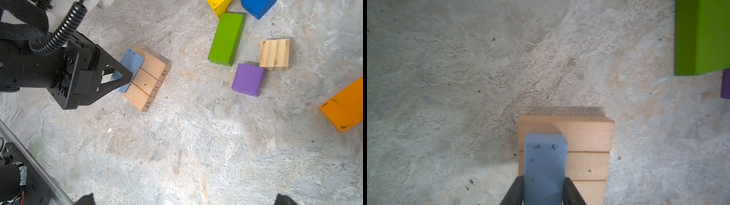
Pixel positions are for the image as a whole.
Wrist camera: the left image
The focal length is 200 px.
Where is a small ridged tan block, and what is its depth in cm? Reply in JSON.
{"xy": [274, 52], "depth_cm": 22.3}
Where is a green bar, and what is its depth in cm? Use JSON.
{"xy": [226, 39], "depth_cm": 25.2}
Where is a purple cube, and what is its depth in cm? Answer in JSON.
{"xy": [248, 79], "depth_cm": 23.0}
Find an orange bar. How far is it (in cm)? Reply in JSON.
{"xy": [362, 98], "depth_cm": 18.0}
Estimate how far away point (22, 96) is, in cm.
48.7
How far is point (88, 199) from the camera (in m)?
0.092
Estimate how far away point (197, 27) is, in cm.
29.3
